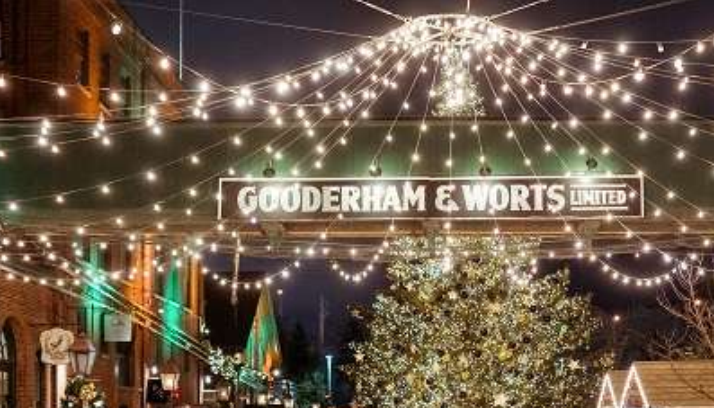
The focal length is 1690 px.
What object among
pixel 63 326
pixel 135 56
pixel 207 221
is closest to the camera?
pixel 207 221

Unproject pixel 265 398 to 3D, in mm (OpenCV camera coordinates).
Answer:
(-3740, 7932, 69158)

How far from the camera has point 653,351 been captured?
2419 inches

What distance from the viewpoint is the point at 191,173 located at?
32.3 meters

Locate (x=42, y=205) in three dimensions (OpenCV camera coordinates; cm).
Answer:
(-599, 4, 3265)

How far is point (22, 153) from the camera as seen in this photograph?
33869 mm

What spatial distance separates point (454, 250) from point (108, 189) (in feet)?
45.5

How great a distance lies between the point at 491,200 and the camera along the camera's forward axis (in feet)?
97.8

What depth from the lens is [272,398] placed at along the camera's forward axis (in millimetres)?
78291

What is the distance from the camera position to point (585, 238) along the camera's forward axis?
31.5 meters

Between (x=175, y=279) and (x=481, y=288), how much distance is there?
18.4 m

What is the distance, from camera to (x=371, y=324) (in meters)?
46.2

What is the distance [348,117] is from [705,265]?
3384cm

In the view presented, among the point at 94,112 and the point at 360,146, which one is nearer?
the point at 360,146

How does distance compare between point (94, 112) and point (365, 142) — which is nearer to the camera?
point (365, 142)

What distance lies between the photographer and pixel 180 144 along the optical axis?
3235 cm

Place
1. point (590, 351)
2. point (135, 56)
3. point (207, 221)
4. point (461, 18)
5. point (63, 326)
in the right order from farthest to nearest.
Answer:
1. point (590, 351)
2. point (135, 56)
3. point (63, 326)
4. point (207, 221)
5. point (461, 18)

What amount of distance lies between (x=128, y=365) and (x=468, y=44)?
35052 mm

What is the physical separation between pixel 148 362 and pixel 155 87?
8918mm

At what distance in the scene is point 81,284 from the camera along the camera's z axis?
43631 millimetres

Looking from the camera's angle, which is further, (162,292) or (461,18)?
(162,292)

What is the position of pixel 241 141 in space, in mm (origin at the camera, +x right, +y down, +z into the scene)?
(-2155, -1180, 31943)

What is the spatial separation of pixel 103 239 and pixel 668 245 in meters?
11.5
